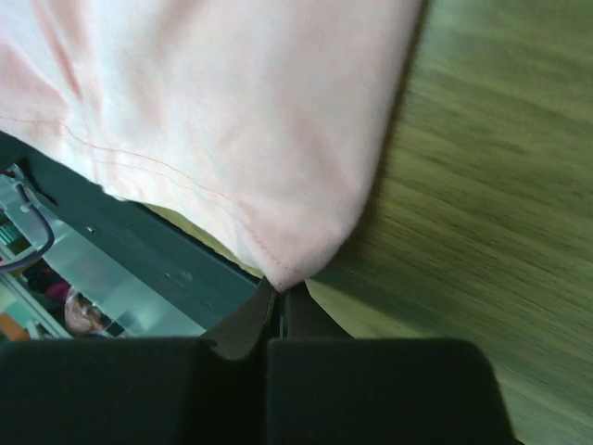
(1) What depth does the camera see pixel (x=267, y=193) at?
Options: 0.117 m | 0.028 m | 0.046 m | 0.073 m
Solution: 0.117 m
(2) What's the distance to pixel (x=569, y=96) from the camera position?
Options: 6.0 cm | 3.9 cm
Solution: 6.0 cm
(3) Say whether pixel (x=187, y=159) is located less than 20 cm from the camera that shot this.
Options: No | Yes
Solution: Yes
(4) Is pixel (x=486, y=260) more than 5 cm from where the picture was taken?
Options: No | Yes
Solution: Yes
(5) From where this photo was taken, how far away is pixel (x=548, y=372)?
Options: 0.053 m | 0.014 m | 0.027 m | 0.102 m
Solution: 0.102 m
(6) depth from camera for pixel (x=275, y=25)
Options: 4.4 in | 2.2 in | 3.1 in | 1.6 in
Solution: 3.1 in
